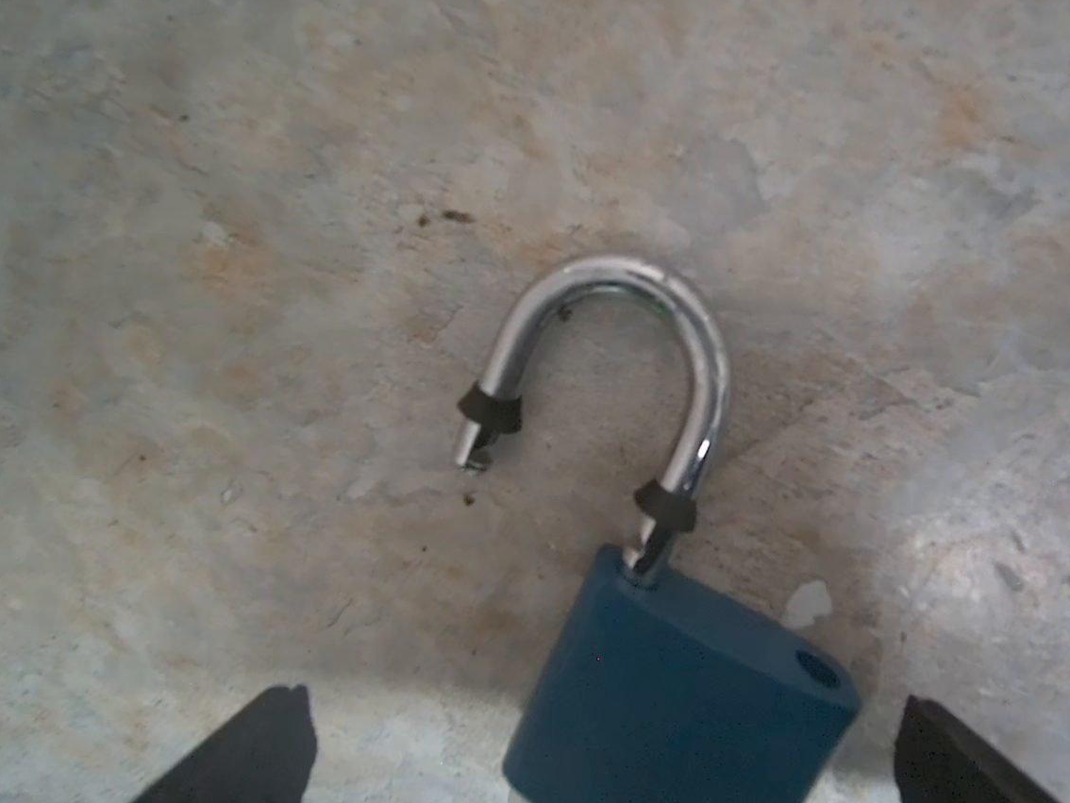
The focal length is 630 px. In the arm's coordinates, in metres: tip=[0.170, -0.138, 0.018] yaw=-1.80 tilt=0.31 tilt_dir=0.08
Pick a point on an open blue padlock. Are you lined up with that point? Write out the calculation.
Open blue padlock: pixel (680, 744)
Where the gripper would land: (599, 710)
Gap right in the image ≈ 0.012 m
Gap up in the image ≈ -0.003 m
Image right, in the arm's axes = (cos(yaw), sin(yaw)) = (cos(-1.80), sin(-1.80)) = (-0.227, -0.974)
Image up, in the arm's axes = (-sin(yaw), cos(yaw)) = (0.974, -0.227)
Move = gap right × image right + gap up × image up = 0.012 × (-0.227, -0.974) + (-0.003) × (0.974, -0.227) = (-0.006, -0.011) m
Target = tip + move = (0.170, -0.138) + (-0.006, -0.011) = (0.164, -0.149) m
Distance to move = √((-0.006)² + (-0.011)²) = 0.013 m
Lined up (within 0.02 m)? 0.013 < 0.02, so yes
